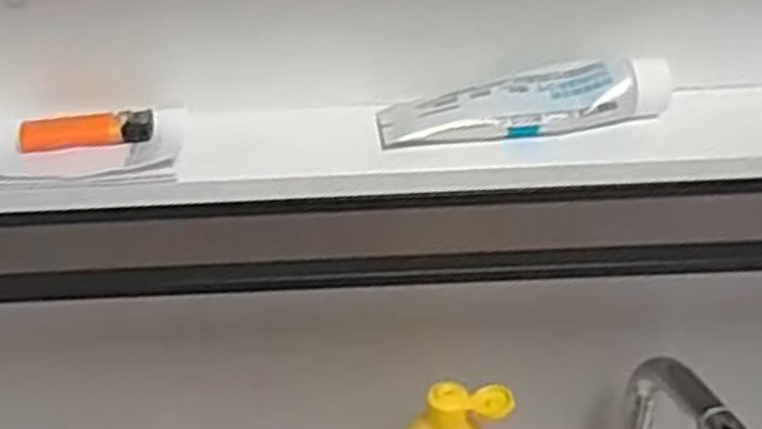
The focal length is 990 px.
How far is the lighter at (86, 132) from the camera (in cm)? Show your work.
Opposite edges: (17, 138), (154, 125)
Actual size ≈ 8.4 cm
Apparent size = √((154 − 17)² + (138 − 125)²) = 138 px
Depth = focal length × actual size ÷ apparent size = 990 × 8.4 ÷ 138 = 60.3 cm
